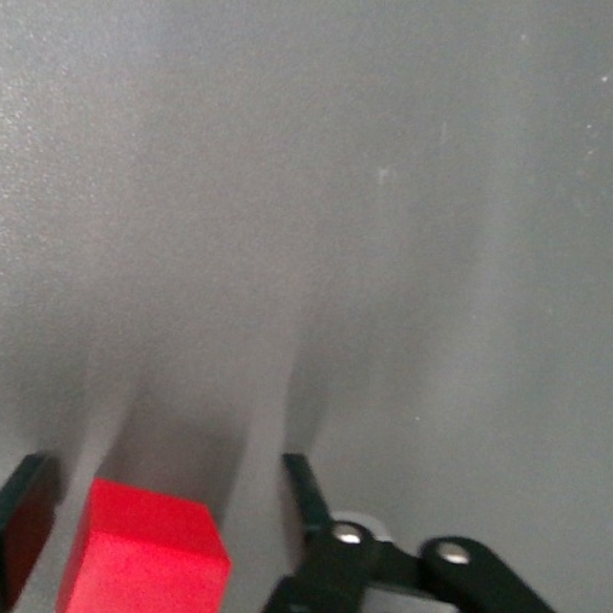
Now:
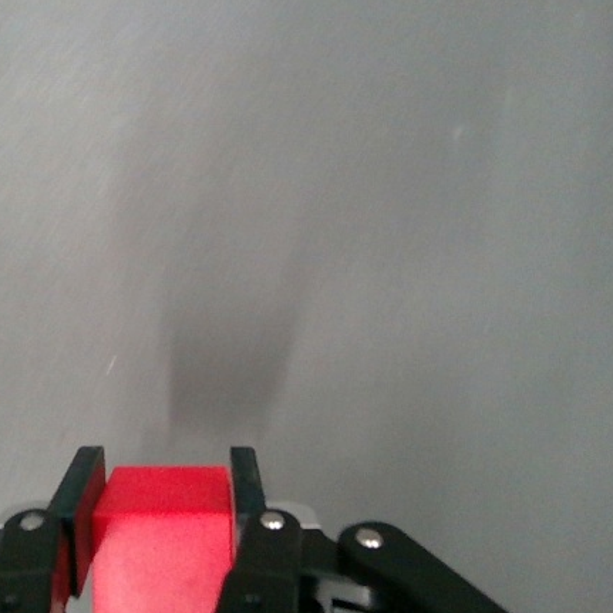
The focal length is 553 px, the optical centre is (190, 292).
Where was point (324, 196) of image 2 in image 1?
[215, 259]
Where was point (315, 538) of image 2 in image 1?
on the gripper
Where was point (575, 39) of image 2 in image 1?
[521, 68]
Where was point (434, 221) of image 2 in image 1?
[355, 291]
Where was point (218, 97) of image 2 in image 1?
[71, 122]
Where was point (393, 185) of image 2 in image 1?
[303, 245]
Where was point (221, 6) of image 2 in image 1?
out of view
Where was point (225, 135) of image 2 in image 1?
[80, 175]
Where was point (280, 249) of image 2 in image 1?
[155, 330]
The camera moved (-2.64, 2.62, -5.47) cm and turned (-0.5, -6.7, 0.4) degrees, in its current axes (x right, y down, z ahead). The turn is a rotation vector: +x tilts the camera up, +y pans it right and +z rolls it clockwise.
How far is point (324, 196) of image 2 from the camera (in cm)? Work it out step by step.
Match in image 1: (215, 259)
Lens distortion: small
Corrected for the turn = (215, 259) rotated by (0.5, 6.7, -0.4) degrees = (280, 253)
Parallax in y = 253 - 196 = 57 px
Pixels from centre = 253 - 292 = -39 px
Depth = (focal length · move down - pixels from centre · move ahead) / parallax = (553 · 2.62 - (-39) · (-5.47)) / 57 = (1448.86 - 213.33) / 57 = 1235.53 / 57 = 21.7 cm
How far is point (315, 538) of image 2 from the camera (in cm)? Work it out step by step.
Match in image 1: it moves with the camera, so can't triangulate
Depth by eye ≈ 11.8 cm
